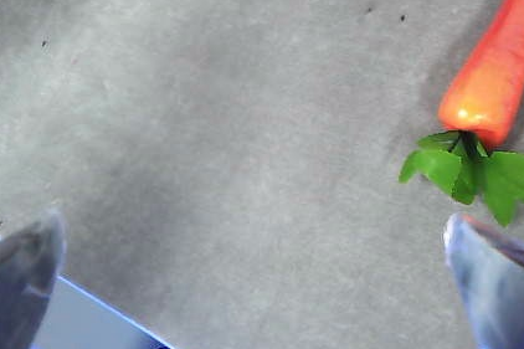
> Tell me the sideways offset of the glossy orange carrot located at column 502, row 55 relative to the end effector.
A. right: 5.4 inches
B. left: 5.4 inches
A
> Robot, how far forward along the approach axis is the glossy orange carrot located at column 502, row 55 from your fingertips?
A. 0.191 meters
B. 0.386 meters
A
